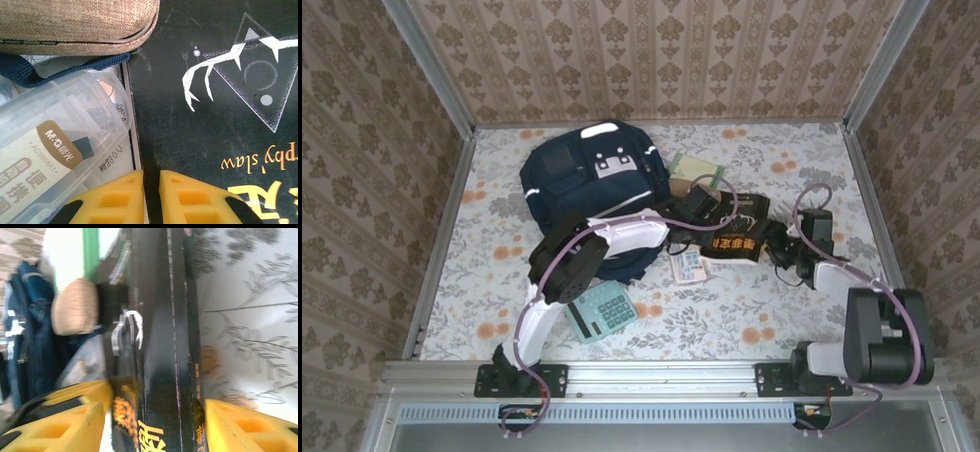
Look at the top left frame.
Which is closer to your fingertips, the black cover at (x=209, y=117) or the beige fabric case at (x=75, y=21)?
black cover

